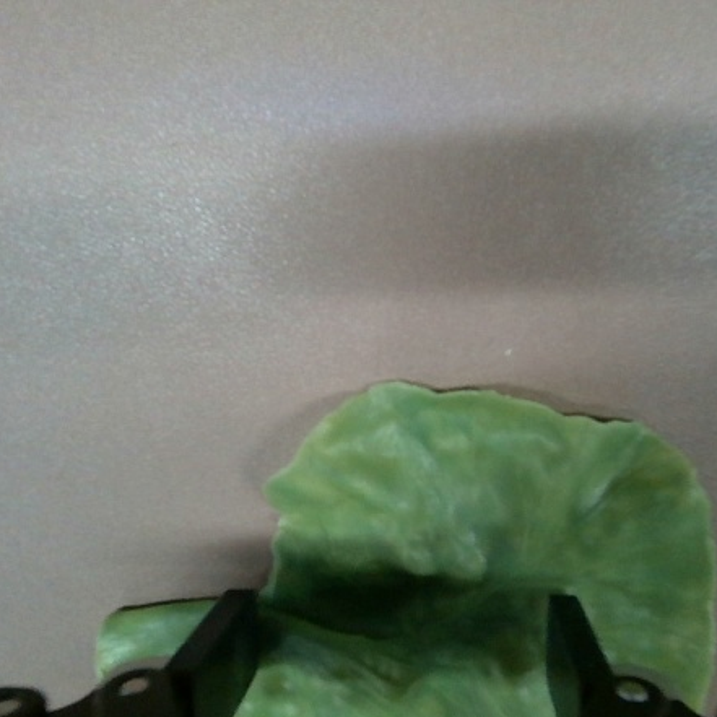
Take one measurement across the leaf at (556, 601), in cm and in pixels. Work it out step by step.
Actual size ≈ 10.3 cm
Edges: (274, 574), (711, 617)
Apparent size = √((711 - 274)² + (617 - 574)²) = 439 px
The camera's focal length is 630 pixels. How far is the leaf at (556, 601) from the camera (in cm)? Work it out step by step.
Depth = focal length × actual size / apparent size = 630 × 10.3 / 439 = 14.8 cm
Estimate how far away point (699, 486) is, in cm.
13.9
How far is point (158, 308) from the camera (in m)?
0.134
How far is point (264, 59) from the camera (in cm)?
12.2
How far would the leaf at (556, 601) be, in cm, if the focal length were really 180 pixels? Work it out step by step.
Depth = focal length × actual size / apparent size = 180 × 10.3 / 439 = 4.2 cm
